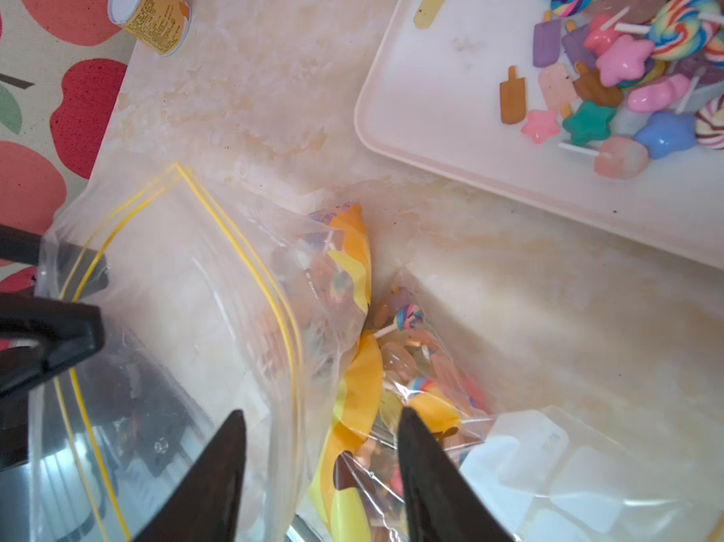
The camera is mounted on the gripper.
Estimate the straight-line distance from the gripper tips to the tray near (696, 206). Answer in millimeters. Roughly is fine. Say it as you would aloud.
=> two hundred twenty-seven millimetres
